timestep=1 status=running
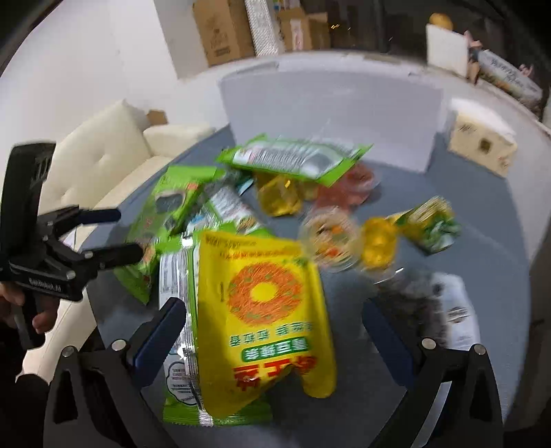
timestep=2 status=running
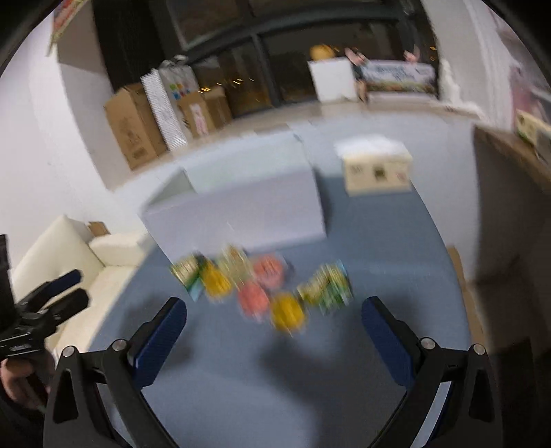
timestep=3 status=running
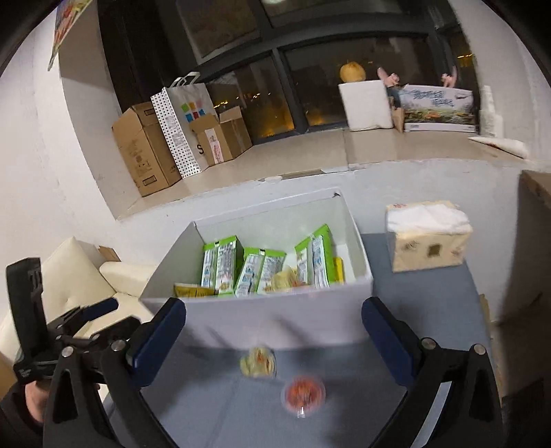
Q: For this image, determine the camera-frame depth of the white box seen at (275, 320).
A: Approximately 205 millimeters
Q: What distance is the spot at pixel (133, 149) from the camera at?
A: Approximately 689 millimeters
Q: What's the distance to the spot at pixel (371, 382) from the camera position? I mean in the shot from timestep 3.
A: Approximately 176 millimeters
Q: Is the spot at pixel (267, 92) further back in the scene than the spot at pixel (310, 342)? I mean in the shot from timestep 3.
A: Yes
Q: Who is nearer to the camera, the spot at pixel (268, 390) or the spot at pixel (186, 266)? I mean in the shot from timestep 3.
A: The spot at pixel (268, 390)
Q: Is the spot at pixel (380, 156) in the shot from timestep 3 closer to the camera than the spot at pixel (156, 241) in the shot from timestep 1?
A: No
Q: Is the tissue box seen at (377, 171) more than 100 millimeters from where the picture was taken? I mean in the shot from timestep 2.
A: Yes
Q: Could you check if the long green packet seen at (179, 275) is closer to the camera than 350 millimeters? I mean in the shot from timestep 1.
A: Yes
